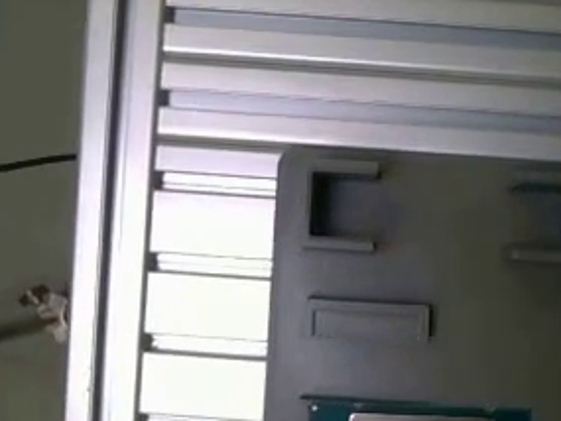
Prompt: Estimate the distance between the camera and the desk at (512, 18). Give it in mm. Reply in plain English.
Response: The desk at (512, 18) sits about 371 millimeters away.

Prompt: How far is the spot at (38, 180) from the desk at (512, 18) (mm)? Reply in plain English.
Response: About 1014 millimeters.

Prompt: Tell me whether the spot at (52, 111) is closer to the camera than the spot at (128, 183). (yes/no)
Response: No.

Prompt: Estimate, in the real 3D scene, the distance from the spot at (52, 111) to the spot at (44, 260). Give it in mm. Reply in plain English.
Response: Approximately 233 millimeters.

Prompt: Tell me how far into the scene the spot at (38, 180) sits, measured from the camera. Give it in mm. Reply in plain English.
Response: Close to 1260 millimeters.

